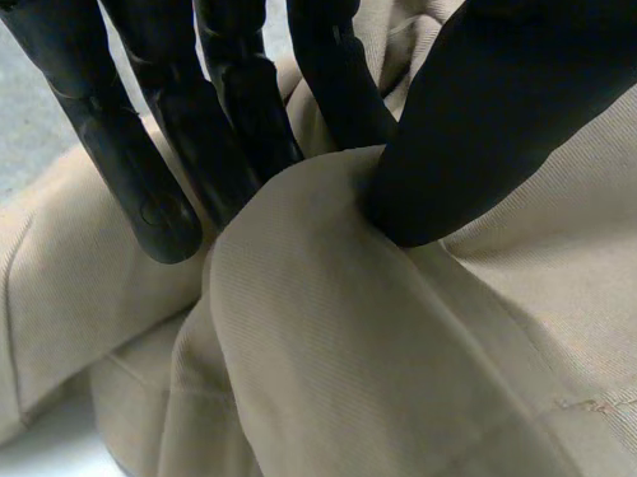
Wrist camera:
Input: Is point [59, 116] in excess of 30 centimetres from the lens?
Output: Yes
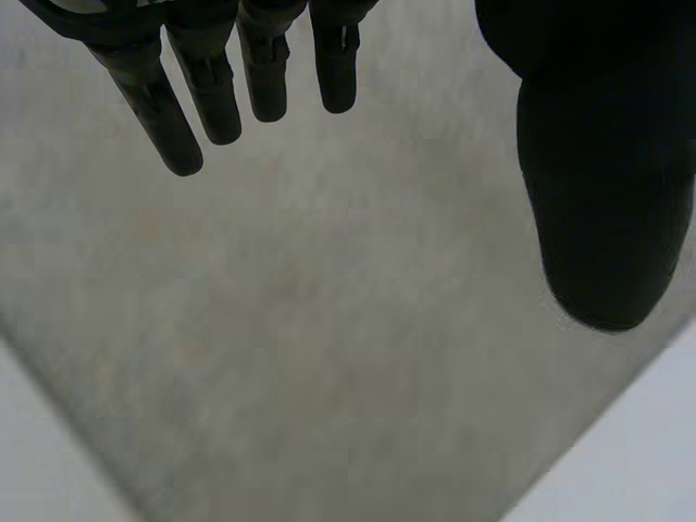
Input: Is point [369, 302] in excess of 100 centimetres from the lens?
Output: No
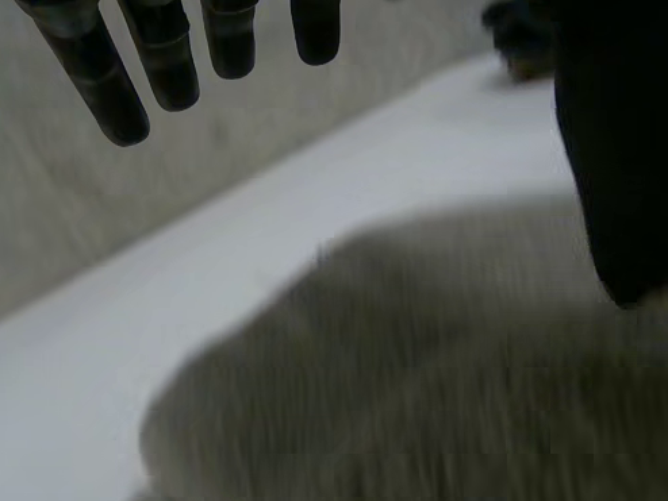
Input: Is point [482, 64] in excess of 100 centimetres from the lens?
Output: No
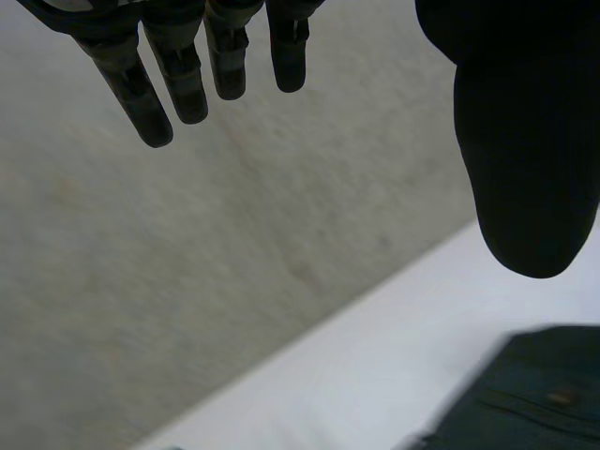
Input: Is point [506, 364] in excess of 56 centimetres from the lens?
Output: No
